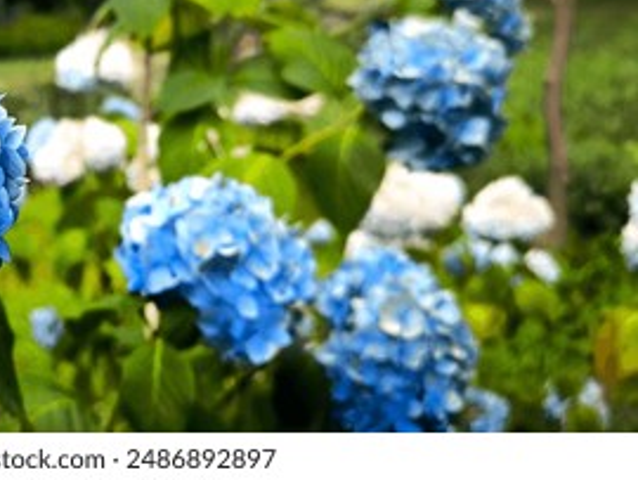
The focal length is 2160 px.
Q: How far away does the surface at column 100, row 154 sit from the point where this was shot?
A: 9.0 ft.
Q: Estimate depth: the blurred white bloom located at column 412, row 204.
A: 9.2 ft.
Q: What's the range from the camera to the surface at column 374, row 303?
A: 6.7 ft.
